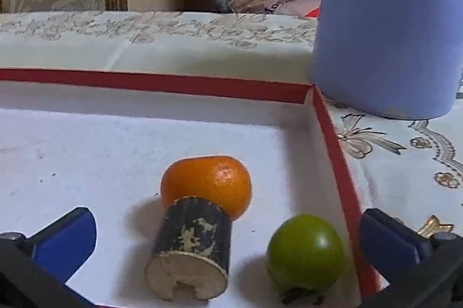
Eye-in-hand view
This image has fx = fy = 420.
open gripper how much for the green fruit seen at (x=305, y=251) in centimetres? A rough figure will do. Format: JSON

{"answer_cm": 3}

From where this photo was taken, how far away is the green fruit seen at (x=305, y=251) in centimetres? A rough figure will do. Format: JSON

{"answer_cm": 16}

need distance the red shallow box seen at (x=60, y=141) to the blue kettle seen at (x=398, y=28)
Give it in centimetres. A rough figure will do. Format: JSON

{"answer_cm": 27}

